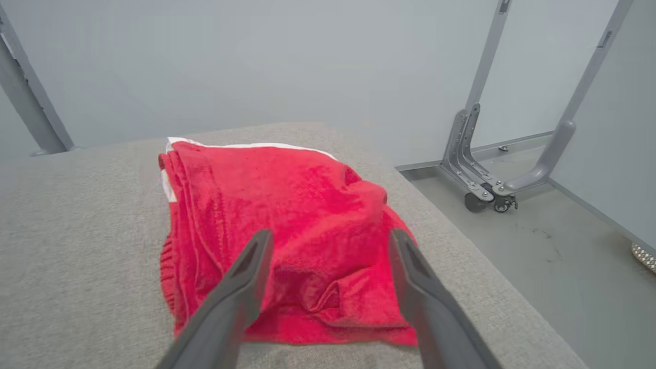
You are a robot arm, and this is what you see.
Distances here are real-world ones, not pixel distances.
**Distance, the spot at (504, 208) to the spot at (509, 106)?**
325 millimetres.

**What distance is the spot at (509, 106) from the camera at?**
893 millimetres.

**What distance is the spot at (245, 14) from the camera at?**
571 millimetres.

